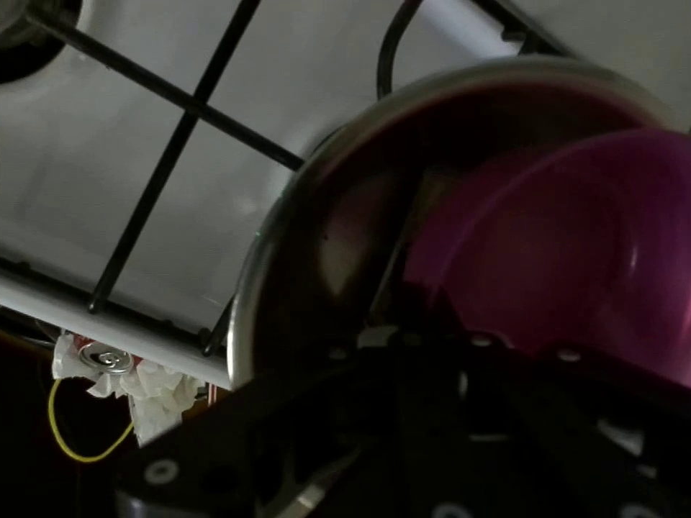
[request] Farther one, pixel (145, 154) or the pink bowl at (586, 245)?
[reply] Pixel (145, 154)
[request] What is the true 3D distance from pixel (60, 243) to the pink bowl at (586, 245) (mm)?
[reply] 247 mm
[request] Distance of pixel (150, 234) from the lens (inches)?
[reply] 11.1 in
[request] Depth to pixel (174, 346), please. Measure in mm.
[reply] 281 mm
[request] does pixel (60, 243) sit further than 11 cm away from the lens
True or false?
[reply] True
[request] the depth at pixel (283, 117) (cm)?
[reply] 27.7 cm
